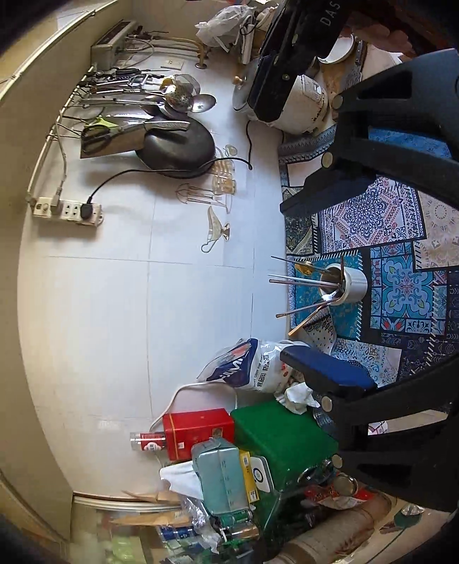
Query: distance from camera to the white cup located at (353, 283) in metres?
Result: 0.411
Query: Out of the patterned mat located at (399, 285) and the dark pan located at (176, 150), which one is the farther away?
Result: dark pan
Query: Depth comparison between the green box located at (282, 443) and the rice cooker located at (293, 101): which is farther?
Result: rice cooker
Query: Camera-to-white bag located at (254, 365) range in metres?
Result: 0.507
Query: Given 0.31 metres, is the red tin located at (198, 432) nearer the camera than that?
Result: No
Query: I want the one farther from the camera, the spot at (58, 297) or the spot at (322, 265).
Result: spot at (322, 265)
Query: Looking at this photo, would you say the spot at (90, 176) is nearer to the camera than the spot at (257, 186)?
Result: Yes
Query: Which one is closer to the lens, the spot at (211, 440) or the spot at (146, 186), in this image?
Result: spot at (211, 440)
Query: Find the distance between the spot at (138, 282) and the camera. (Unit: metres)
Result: 0.507
